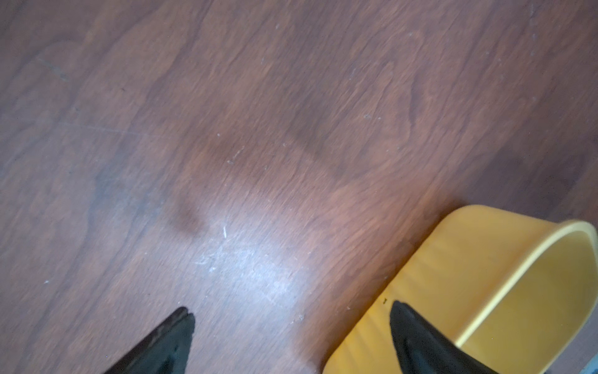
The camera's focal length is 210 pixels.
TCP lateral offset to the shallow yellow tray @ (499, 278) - 121 mm right
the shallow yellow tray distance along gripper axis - 26 mm
